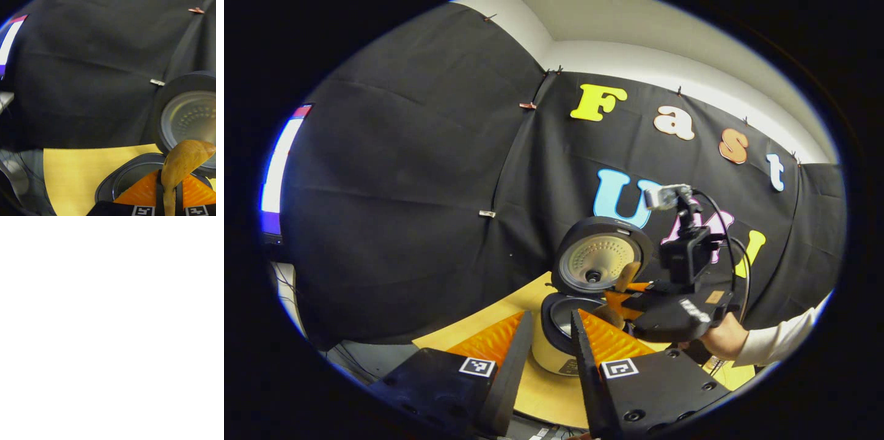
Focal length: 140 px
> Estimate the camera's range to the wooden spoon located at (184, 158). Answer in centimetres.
around 7.9 centimetres
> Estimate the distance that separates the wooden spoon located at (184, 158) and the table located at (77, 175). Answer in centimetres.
around 41.3 centimetres
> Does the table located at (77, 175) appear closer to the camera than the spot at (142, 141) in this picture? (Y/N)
Y
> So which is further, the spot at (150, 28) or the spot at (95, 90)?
the spot at (95, 90)
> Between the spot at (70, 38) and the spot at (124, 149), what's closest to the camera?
the spot at (124, 149)
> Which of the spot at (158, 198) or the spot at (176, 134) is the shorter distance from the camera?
the spot at (158, 198)
